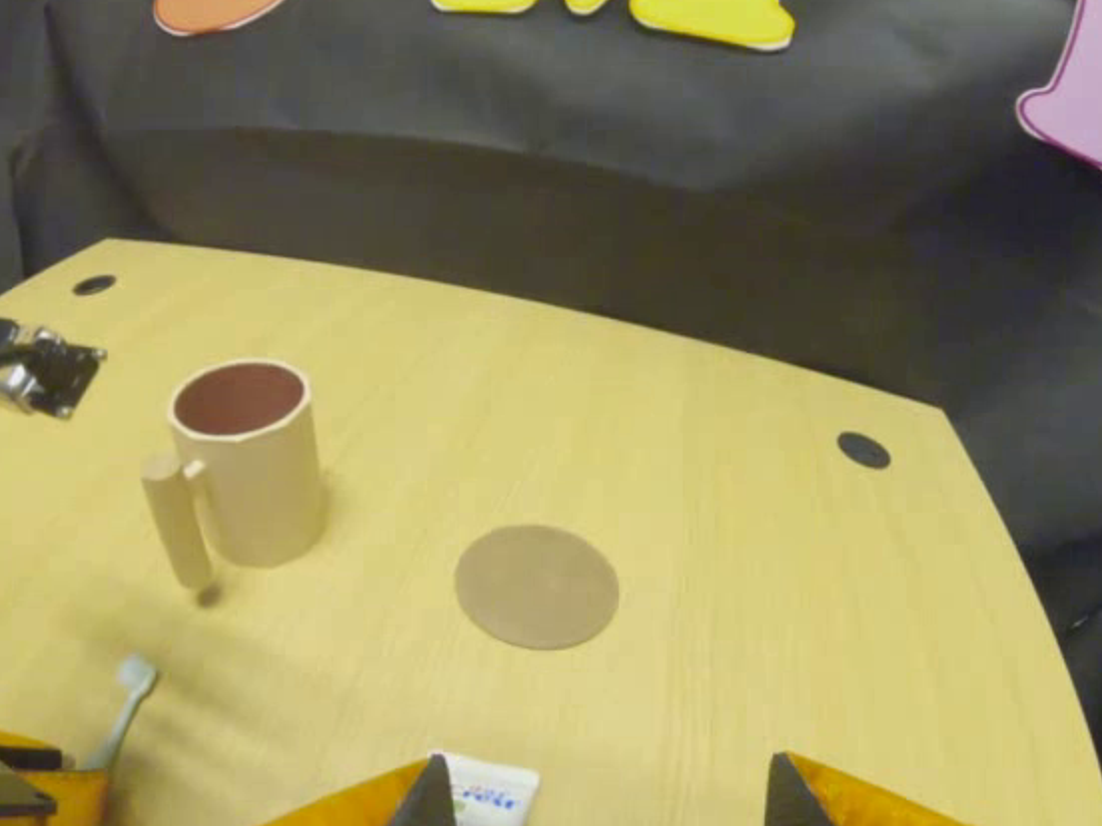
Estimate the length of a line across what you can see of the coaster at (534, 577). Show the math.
Physical size ≈ 9.2 cm
Edge pixels: (456, 587), (617, 587)
Size in the image = 617 - 456 = 161 px
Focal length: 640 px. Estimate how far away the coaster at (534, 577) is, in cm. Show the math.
Distance = focal length × physical size / size in the image = 640 × 9.2 / 161 = 36.6 cm
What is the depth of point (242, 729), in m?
0.237
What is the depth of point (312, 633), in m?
0.292
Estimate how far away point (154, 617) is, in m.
0.265
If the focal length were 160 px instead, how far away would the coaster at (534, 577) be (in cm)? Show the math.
Distance = focal length × physical size / size in the image = 160 × 9.2 / 161 = 9.1 cm
